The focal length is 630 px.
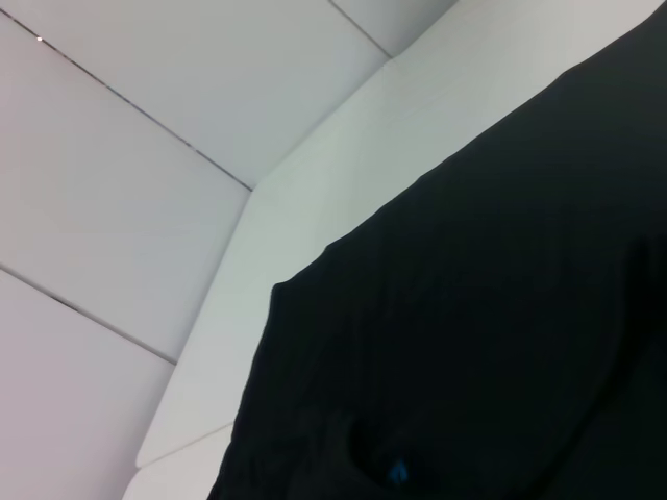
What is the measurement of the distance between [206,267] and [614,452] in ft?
2.78

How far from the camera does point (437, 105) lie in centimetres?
69.9

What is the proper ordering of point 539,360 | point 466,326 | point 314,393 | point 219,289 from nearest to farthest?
point 539,360
point 466,326
point 314,393
point 219,289

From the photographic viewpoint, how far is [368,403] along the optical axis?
1.572ft

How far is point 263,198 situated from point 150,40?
0.993ft

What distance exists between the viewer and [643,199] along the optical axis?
0.37 meters

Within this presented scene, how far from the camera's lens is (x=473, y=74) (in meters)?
0.67

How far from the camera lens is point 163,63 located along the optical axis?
1.00 m

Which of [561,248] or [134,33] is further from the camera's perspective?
[134,33]

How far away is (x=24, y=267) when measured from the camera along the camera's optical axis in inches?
34.38

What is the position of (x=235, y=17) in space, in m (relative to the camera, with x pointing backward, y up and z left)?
(-0.922, 0.341, 0.151)

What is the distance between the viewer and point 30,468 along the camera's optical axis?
787 mm

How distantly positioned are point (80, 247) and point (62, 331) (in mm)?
131

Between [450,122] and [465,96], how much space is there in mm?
33

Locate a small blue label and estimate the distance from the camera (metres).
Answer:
(396, 472), 0.408 metres

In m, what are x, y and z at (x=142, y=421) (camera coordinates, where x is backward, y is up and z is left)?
(-0.898, -0.239, 0.279)

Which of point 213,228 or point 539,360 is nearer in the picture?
point 539,360

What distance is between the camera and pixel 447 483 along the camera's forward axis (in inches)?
14.51
